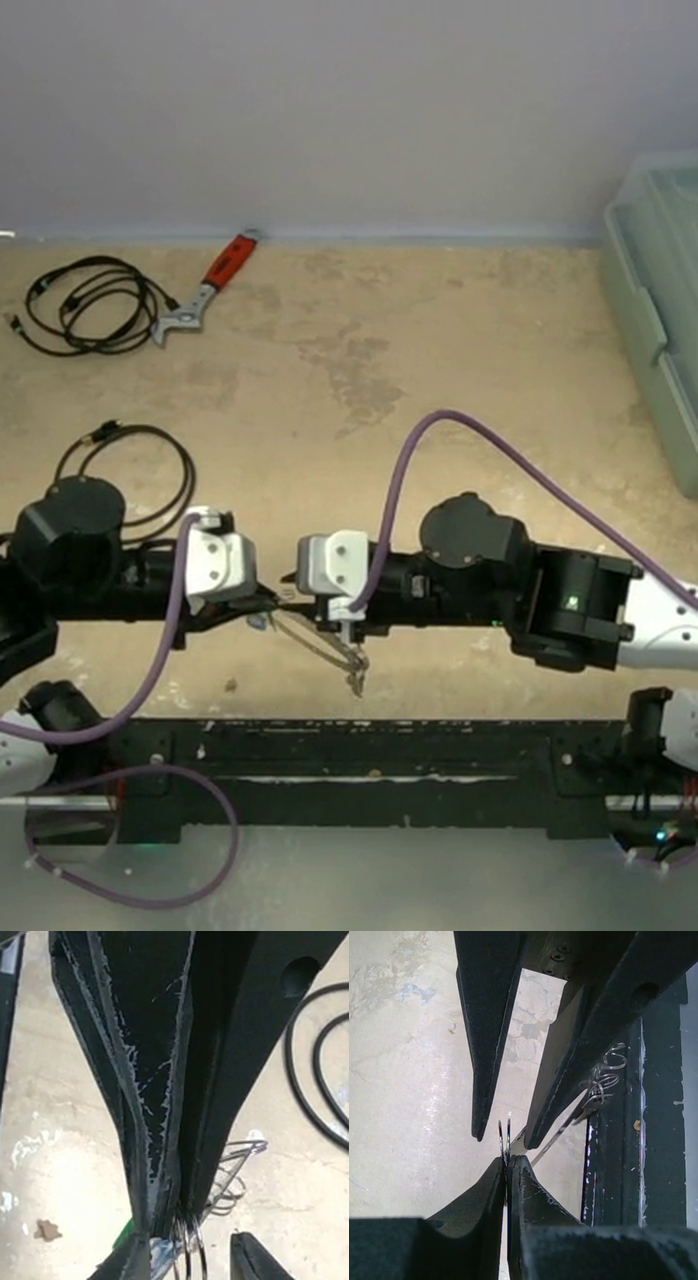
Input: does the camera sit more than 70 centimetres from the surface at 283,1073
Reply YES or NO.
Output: NO.
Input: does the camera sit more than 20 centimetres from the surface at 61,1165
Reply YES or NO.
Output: YES.
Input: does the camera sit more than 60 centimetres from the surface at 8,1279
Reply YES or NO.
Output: NO.
